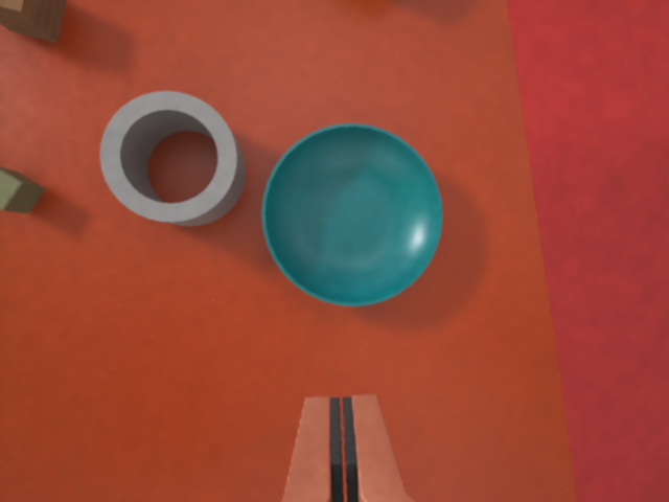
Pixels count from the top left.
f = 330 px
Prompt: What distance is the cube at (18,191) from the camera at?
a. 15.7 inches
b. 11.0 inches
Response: b. 11.0 inches

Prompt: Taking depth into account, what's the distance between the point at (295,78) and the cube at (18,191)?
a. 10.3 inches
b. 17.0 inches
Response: a. 10.3 inches

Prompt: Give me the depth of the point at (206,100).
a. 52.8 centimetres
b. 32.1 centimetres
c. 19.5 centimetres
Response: b. 32.1 centimetres

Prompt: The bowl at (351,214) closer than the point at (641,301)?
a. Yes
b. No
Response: a. Yes

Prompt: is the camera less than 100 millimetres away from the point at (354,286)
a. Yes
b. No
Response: b. No

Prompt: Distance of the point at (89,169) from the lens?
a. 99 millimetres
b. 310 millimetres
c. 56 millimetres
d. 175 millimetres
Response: b. 310 millimetres

